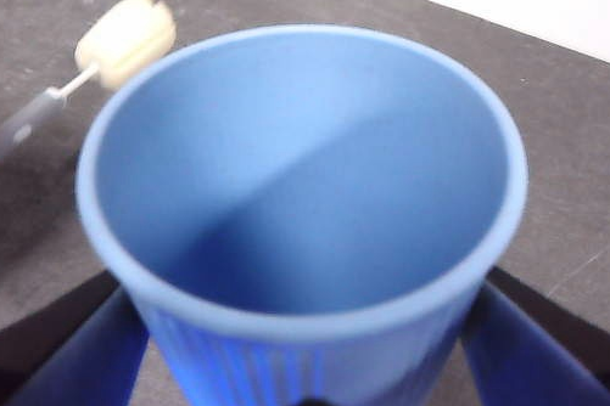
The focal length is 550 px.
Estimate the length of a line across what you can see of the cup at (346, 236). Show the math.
Physical size: about 5.9 cm
Edges: (87, 236), (511, 236)
Size in pixels = 511 - 87 = 424 px
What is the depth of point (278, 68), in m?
0.121
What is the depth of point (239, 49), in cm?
11.6
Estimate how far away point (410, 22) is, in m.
0.719
